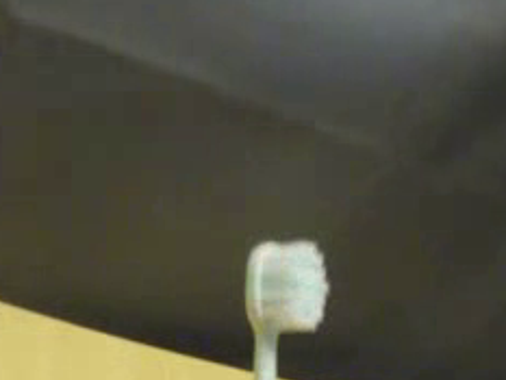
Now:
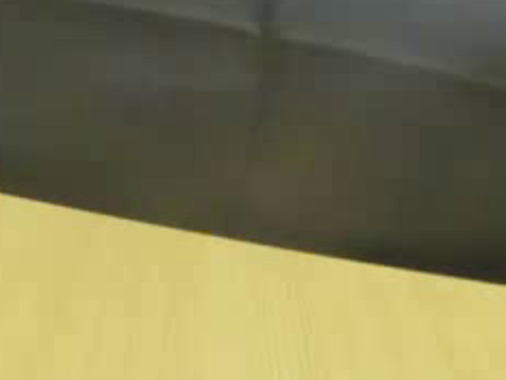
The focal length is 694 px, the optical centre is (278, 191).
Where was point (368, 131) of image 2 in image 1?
[105, 153]
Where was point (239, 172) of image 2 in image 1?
out of view
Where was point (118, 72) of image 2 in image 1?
out of view
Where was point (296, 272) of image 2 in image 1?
out of view
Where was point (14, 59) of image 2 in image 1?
out of view
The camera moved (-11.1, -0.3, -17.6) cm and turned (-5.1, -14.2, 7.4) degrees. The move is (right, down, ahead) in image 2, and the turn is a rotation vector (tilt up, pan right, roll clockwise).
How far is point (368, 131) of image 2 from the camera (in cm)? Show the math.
Same point in image 1: (105, 153)
Lens distortion: too large to triangulate
Depth ≈ 78.1 cm
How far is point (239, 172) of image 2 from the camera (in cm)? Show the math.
Same point in image 1: out of view, so can't triangulate
Depth ≈ 80.0 cm
